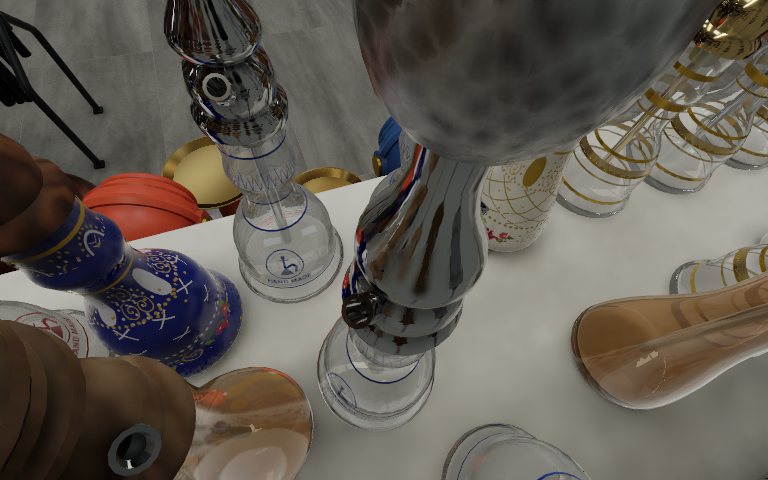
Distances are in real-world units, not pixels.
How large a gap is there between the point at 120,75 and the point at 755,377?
2600mm

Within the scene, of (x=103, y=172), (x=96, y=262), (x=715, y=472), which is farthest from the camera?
(x=103, y=172)

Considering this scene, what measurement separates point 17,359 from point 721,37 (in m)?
0.624

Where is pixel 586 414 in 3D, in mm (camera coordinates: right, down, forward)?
(276, 238, 472)

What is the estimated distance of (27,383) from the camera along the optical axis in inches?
3.75

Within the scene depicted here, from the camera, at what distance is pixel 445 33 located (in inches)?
1.99

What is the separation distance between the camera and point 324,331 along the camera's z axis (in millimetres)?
498

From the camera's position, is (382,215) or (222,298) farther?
(222,298)

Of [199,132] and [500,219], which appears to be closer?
[500,219]

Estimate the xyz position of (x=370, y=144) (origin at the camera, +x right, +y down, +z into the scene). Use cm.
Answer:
(-6.8, -48.2, 175.0)

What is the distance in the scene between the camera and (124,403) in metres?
0.146

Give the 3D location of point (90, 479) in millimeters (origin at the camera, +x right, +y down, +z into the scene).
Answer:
(-111, 91, 132)

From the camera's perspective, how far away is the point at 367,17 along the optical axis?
0.060 m

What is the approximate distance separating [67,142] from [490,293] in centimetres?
202.3

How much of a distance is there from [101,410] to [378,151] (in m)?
0.812

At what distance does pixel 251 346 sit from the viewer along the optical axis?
18.92 inches

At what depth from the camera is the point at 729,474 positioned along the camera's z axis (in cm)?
45.1

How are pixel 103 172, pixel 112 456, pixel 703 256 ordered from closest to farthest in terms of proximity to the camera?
pixel 112 456 → pixel 703 256 → pixel 103 172

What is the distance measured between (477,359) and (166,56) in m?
2.320

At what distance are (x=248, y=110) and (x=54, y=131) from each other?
2.037m

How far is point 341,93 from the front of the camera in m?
1.914

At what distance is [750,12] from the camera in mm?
368
